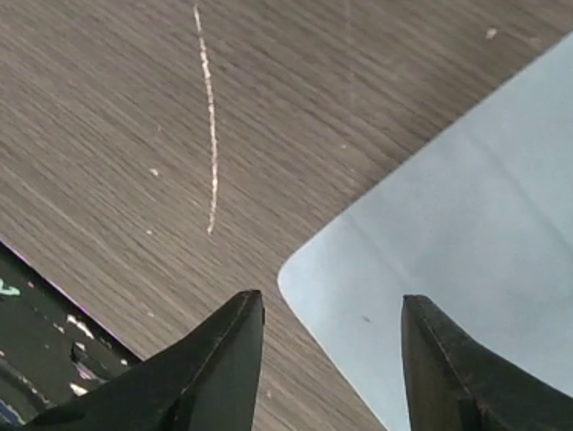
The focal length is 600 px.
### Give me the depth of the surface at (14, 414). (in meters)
Close to 0.271 meters.

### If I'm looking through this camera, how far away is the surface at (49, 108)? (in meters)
I'd say 0.244 meters.

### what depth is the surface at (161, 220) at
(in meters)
That's 0.232 meters.

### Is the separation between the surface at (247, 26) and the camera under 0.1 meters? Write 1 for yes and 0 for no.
0

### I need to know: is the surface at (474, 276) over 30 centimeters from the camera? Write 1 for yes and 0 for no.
0

